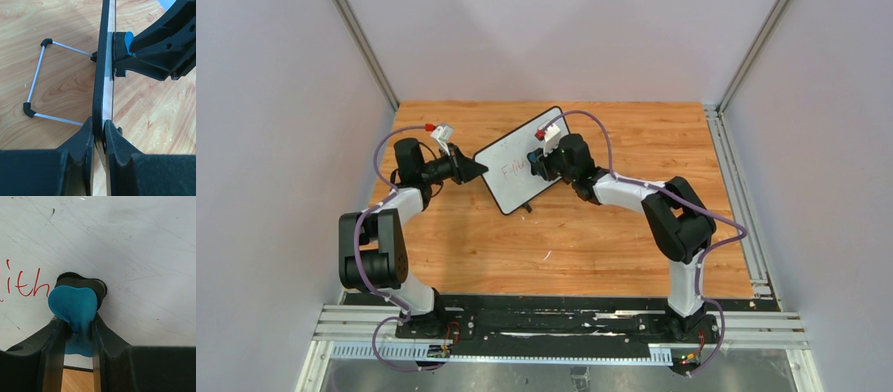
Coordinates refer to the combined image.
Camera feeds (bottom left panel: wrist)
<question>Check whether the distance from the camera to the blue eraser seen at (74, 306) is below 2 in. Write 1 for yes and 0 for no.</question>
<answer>0</answer>
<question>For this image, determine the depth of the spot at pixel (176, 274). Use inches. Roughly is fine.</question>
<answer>5 in from the camera.</answer>
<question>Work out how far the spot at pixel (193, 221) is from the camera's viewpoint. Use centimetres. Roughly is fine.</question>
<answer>That's 11 cm.</answer>
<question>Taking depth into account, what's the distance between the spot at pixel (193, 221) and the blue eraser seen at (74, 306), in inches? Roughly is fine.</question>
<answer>roughly 3 in</answer>
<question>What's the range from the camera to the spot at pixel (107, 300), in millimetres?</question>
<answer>Roughly 143 mm from the viewpoint.</answer>
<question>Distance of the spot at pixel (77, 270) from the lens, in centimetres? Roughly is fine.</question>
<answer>Approximately 13 cm.</answer>
